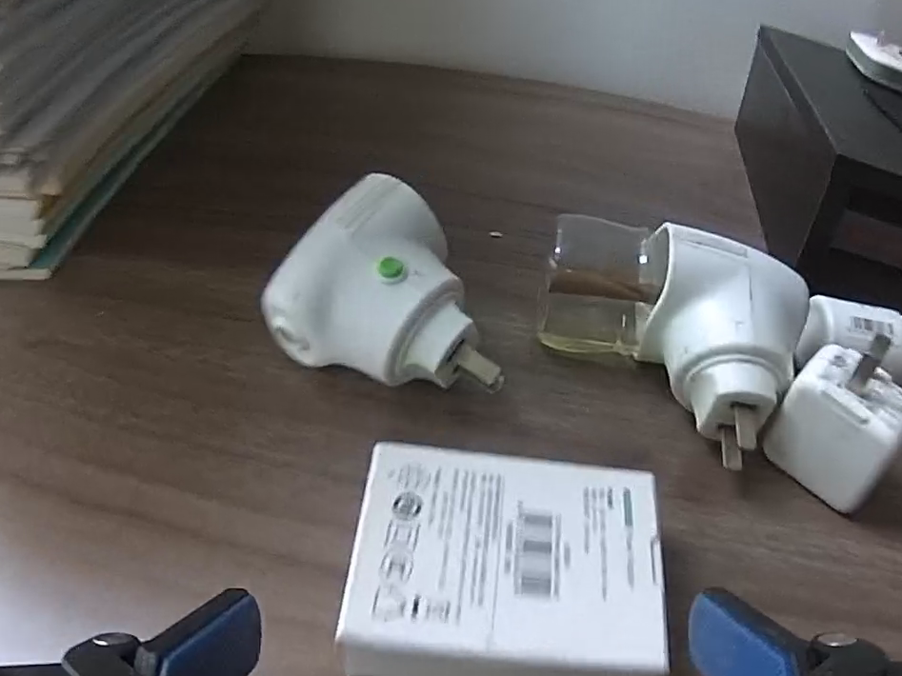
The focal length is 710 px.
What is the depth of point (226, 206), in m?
0.298
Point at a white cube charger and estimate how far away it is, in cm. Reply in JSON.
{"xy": [837, 431], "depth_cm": 19.5}
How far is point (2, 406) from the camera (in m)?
0.213
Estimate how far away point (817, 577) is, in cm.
19.6
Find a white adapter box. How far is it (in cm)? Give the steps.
Position in the image: (492, 573)
Edge pixels: (351, 560), (663, 595)
Apparent span = √((663 - 351)² + (595 - 560)²) = 314 px
Actual span ≈ 7.3 cm
Distance = focal length · actual span / apparent span = 710 · 7.3 / 314 = 16.5 cm
